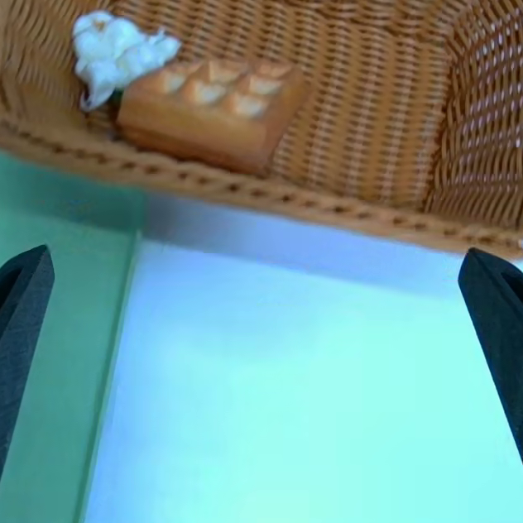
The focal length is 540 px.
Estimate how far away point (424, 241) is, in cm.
25.7
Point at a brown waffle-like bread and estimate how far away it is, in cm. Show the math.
Location: (212, 112)
Edges: (130, 84), (287, 125)
Size in the image = √((287 − 130)² + (125 − 84)²) = 162 px
Physical size ≈ 8.6 cm
Depth = focal length × physical size / size in the image = 540 × 8.6 / 162 = 28.7 cm
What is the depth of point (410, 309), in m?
0.34
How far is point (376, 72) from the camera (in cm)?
34.6
